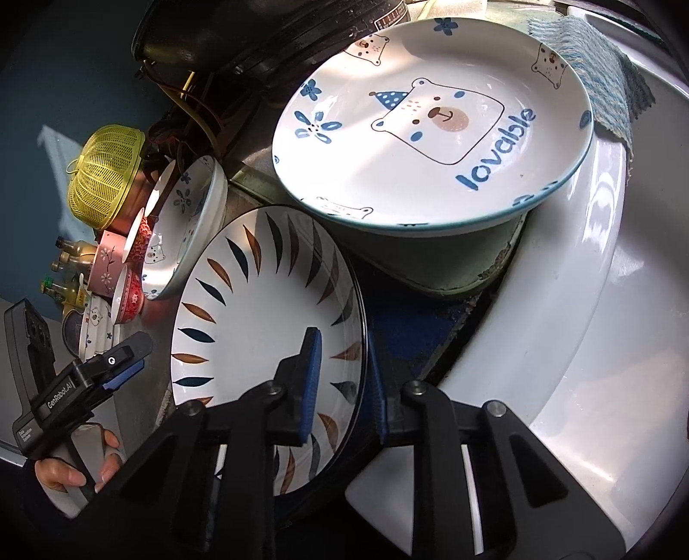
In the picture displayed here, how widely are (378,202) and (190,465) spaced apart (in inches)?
5.06

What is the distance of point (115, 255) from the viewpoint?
0.411 meters

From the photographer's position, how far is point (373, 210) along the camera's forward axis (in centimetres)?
12.2

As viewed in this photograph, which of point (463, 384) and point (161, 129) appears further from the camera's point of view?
point (161, 129)

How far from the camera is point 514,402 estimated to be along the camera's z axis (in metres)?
0.085

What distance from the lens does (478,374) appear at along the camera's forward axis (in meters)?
0.098

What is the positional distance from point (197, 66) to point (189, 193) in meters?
0.183

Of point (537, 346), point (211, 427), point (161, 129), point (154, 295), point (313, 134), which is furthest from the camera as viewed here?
point (161, 129)

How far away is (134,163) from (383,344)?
565 mm

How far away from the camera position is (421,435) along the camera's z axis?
0.060m

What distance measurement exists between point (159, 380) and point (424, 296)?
0.368 metres

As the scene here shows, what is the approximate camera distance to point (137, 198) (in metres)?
0.409

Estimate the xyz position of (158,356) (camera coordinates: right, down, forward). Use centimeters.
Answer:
(-26.5, 12.1, 30.6)

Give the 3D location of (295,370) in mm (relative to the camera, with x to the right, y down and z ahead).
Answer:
(-16, 35, 91)

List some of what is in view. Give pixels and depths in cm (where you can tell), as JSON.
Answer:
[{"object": "leaf-pattern plate", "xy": [262, 310], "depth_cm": 19.0}, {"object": "white sink", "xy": [603, 344]}]

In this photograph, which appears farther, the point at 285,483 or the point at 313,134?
the point at 313,134

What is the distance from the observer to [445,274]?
0.114 m

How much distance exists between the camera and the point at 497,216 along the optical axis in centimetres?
7.0
